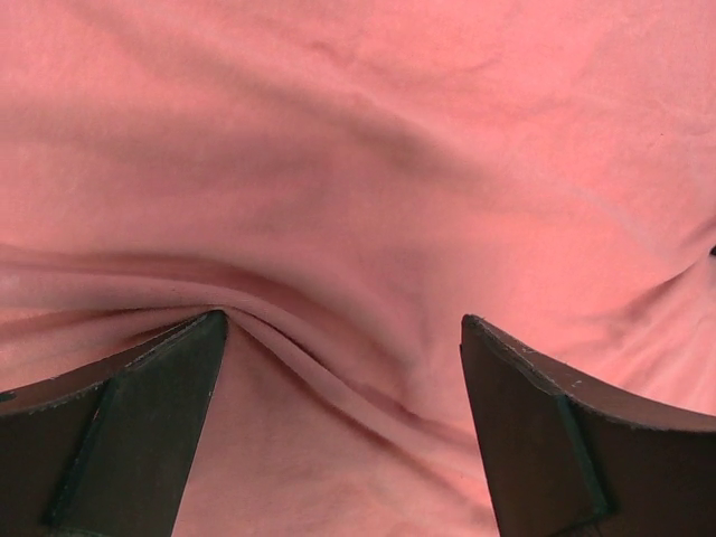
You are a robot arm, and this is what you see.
Input: What distance is the spot at column 424, row 120 from the camera at (millimeters)? A rough figure will do.
Output: 174 mm.
Input: what depth is the spot at column 480, row 337 at
Measure in millimeters. A rough figure will do.
Output: 125 mm.
Input: Quick one: the spot at column 248, row 499 or the spot at column 377, row 512, which is farther out from the camera?
Output: The spot at column 377, row 512.
Input: Judging from the image, how far is the spot at column 377, row 512 from the spot at column 25, row 131 (millimeters)? A rough figure will do.
Output: 198 mm.
Input: quick q: the spot at column 312, row 410 farther from cam than the spot at column 77, row 182?
Output: Yes.
Input: Not the pixel distance, the real one: how far is the spot at column 480, row 337 from the spot at column 77, row 182 (millimeters)? A rough figure will do.
Output: 126 mm.
Input: camera to the spot at column 25, row 131 distance pls
Measure in millimeters. A rough figure will do.
Output: 120 mm.
